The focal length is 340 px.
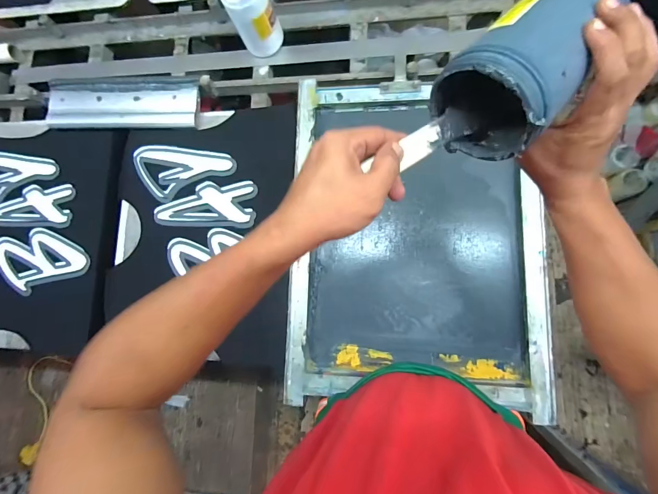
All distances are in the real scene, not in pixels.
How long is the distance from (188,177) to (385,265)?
0.49m

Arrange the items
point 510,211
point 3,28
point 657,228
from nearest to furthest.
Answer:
point 510,211 < point 3,28 < point 657,228

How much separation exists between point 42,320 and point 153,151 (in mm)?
496

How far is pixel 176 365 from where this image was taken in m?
0.28

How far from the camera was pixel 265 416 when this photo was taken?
1464mm

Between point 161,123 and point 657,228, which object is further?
point 657,228

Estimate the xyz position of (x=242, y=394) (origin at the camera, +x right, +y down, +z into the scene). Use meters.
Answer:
(-0.382, 0.650, 1.493)

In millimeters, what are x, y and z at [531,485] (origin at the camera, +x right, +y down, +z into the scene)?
(143, 168, 238)

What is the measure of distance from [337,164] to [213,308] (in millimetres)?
152

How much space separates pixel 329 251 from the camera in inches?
27.64

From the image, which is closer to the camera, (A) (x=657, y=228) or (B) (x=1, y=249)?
(B) (x=1, y=249)

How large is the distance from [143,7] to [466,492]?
3.890 ft

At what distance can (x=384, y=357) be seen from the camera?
2.156ft

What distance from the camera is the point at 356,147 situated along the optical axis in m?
0.27

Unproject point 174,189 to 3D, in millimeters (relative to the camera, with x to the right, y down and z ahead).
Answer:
(-355, -132, 777)

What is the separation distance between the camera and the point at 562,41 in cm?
25.0

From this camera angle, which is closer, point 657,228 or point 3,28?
point 3,28

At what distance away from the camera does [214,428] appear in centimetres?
150.3

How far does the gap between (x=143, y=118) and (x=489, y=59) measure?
2.710 ft

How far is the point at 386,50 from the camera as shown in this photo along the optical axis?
2.504ft

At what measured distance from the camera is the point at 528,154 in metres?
0.34

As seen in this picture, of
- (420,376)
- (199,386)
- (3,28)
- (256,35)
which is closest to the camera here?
(420,376)

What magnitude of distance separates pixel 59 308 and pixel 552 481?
105.0 cm
